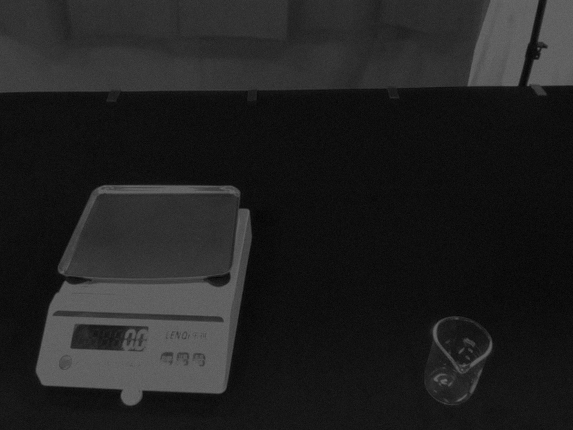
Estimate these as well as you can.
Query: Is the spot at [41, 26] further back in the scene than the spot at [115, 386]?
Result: yes
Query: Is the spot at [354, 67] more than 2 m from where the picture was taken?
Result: no
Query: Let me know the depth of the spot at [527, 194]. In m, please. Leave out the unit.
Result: 0.804
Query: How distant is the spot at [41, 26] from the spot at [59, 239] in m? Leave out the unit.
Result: 0.622
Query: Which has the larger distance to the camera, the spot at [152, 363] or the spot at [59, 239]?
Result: spot at [59, 239]
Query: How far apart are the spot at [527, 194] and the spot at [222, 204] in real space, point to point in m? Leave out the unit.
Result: 0.448
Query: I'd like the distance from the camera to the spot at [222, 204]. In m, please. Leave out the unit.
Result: 0.685
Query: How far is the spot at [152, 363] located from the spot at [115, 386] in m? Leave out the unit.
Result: 0.042
